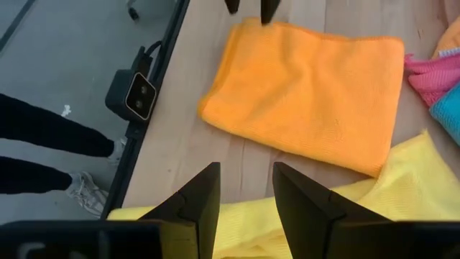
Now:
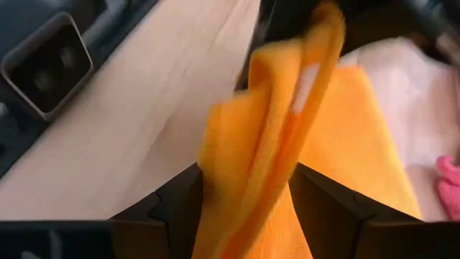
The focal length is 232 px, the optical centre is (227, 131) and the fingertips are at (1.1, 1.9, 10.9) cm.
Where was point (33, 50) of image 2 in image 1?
[129, 91]
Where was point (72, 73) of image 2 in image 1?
[148, 96]
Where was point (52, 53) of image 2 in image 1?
[138, 91]
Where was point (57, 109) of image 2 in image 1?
[149, 114]
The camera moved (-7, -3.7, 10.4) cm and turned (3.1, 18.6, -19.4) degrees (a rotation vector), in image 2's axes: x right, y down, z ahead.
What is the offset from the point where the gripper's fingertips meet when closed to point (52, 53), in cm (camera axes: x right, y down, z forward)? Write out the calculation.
In image 1: (138, 91)
Lens distortion: small
Corrected for the turn = (138, 91) rotated by (-3.1, -18.6, 19.4) degrees = (60, 51)
Parallax in x = 60 - 52 = 8 px, too small to triangulate
Depth: about 11.1 cm
Right of the camera = (x - centre x) * depth / focal length = (52 - 227) * 11.1 / 232 = -8.4 cm
Down from the camera = (y - centre y) * depth / focal length = (53 - 131) * 11.1 / 232 = -3.7 cm
From the fingertips = (right, down, depth) - fingertips = (-8.4, -3.7, 11.1) - (1.1, 1.9, 10.9) = (-9.5, -5.6, 0.2) cm
Between the fingers? no
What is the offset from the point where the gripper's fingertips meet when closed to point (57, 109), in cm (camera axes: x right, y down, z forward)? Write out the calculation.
In image 1: (149, 114)
Lens distortion: small
Corrected for the turn = (149, 114) rotated by (-3.1, -18.6, 19.4) degrees = (64, 81)
Parallax in y = 81 - 109 = -28 px
Pixels from centre = 81 - 131 = -50 px
Depth = (focal length * move down - pixels from centre * move ahead) / parallax = (232 * (-3.7) - (-50) * 10.4) / (-28) = (-858.4 - (-520)) / (-28) = -338.4 / (-28) = 12.1 cm
Right of the camera = (x - centre x) * depth / focal length = (57 - 227) * 12.1 / 232 = -8.9 cm
Down from the camera = (y - centre y) * depth / focal length = (109 - 131) * 12.1 / 232 = -1.1 cm
From the fingertips = (right, down, depth) - fingertips = (-8.9, -1.1, 12.1) - (1.1, 1.9, 10.9) = (-10.0, -3.0, 1.2) cm
Between the fingers? no
